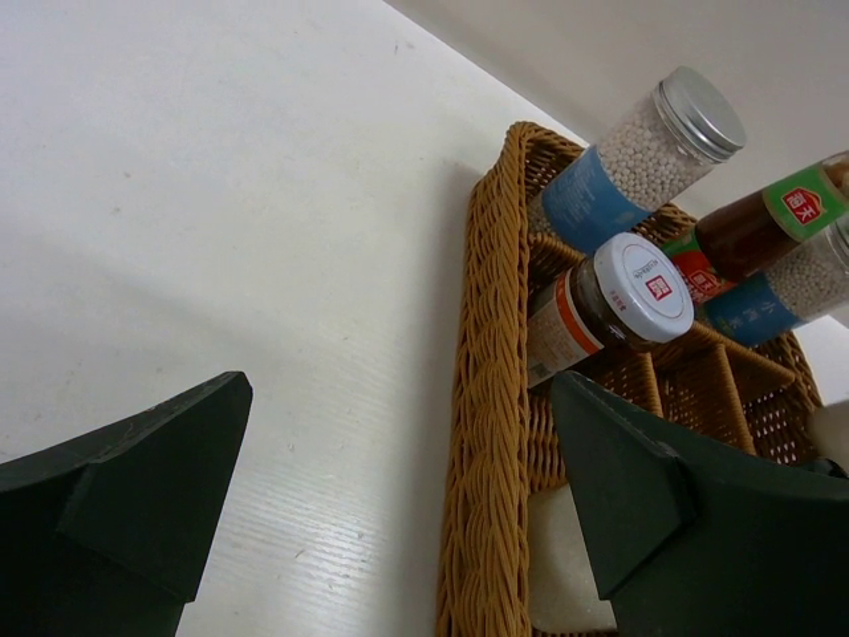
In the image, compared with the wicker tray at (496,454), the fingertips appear higher.
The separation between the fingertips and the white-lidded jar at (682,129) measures 0.228 m.
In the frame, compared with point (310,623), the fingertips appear higher.
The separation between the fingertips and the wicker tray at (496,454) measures 0.092 m.
